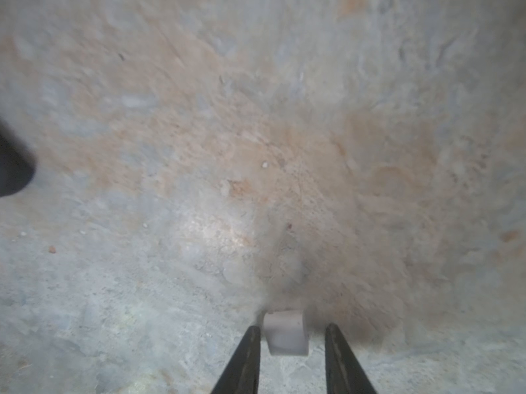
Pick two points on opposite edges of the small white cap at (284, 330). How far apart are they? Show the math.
True span ≈ 1.9 cm
Opposite edges: (284, 310), (284, 355)
Span in pixels = 355 - 310 = 45 px
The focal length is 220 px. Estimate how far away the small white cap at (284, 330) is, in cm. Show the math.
Depth = focal length * true span / span in pixels = 220 * 1.9 / 45 = 9.3 cm
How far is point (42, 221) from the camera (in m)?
0.09
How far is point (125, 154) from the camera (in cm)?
7.9
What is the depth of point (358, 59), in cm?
6.3
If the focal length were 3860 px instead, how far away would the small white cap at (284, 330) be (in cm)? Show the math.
Depth = focal length * true span / span in pixels = 3860 * 1.9 / 45 = 163.0 cm
